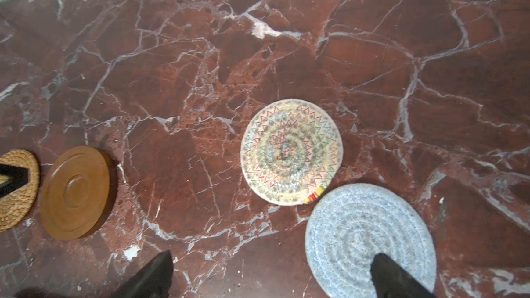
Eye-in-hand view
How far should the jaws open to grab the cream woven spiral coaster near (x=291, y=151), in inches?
About 4.1in.
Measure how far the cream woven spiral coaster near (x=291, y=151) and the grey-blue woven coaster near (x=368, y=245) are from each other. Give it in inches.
About 4.2in.
